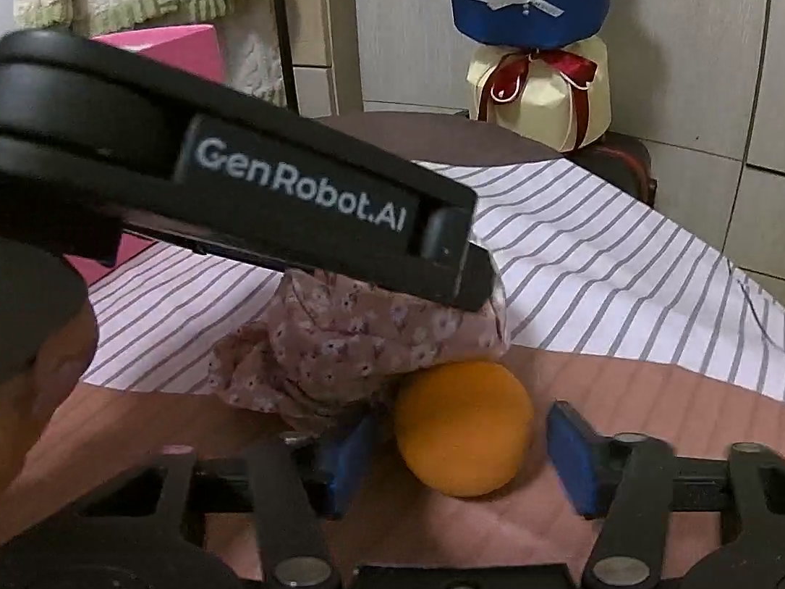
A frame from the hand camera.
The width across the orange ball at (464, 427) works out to 40 mm.
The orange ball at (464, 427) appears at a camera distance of 140 mm.
